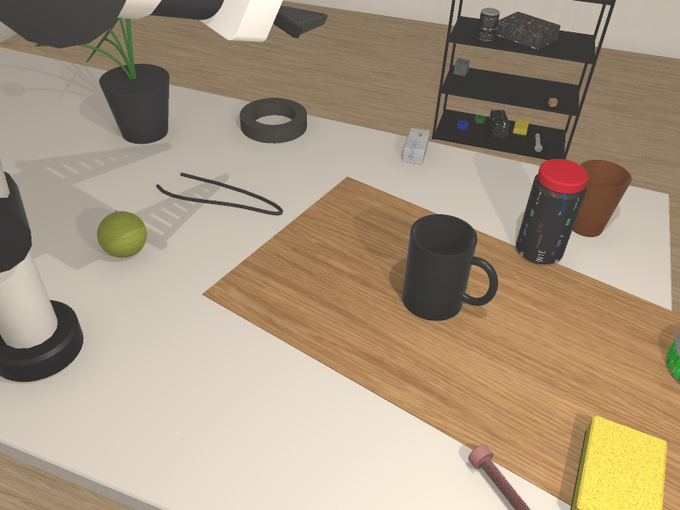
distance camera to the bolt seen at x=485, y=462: 0.600 m.
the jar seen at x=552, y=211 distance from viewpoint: 0.778 m.
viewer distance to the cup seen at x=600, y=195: 0.834 m.
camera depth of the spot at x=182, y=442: 0.625 m.
